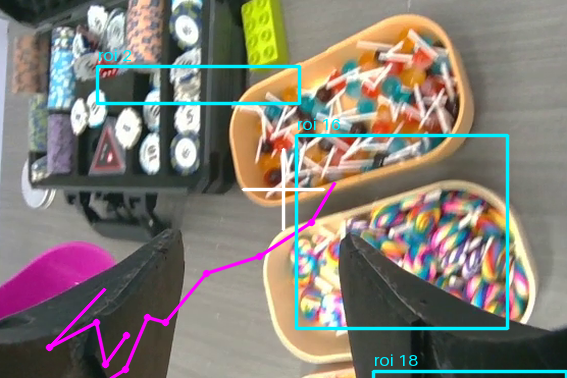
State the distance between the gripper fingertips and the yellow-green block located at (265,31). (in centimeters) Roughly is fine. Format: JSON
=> {"result_cm": 29}
